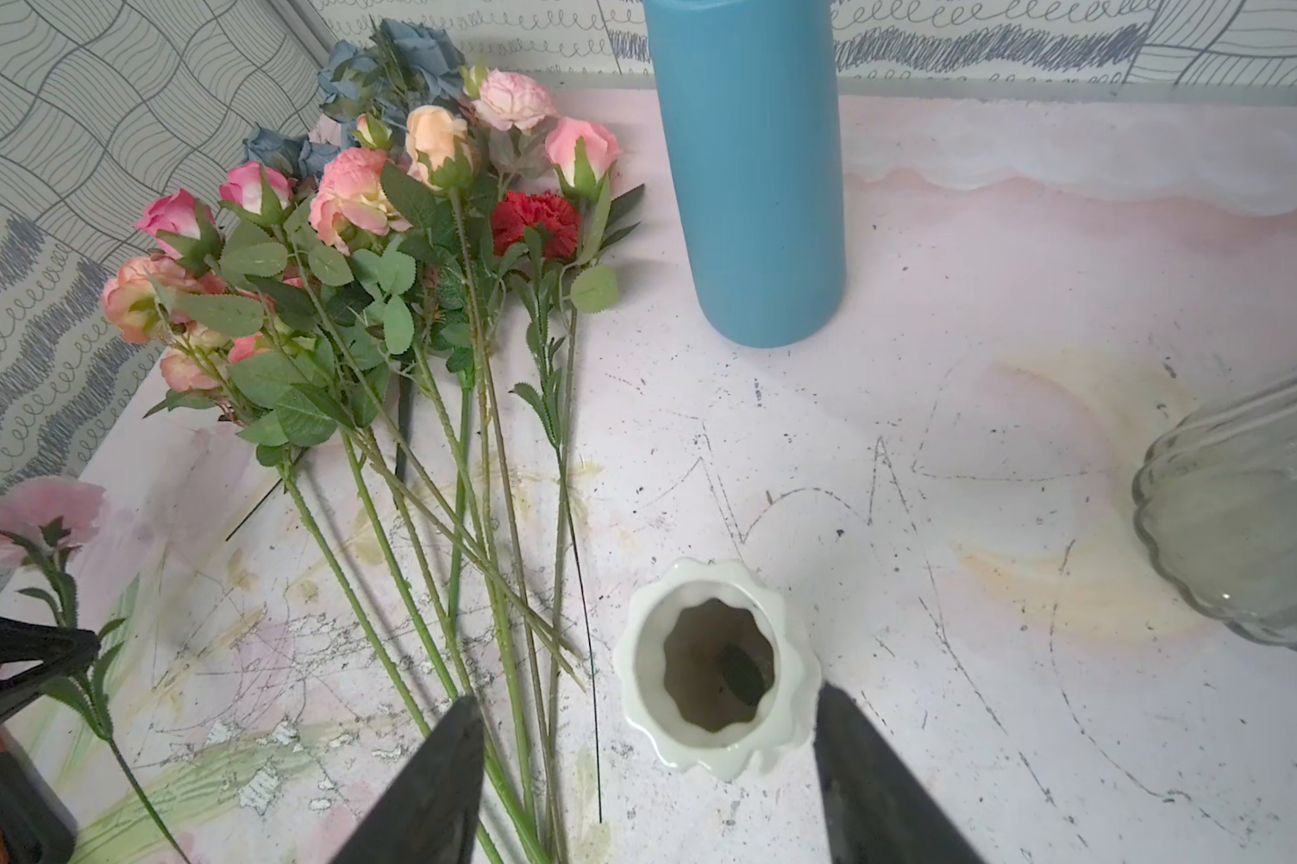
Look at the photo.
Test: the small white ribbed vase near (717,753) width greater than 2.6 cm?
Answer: Yes.
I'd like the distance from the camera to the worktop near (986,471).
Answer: It's roughly 32.2 cm from the lens.
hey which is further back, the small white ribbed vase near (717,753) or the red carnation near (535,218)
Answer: The red carnation lies farther out.
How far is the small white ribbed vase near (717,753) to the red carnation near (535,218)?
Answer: Somewhere around 35.7 cm.
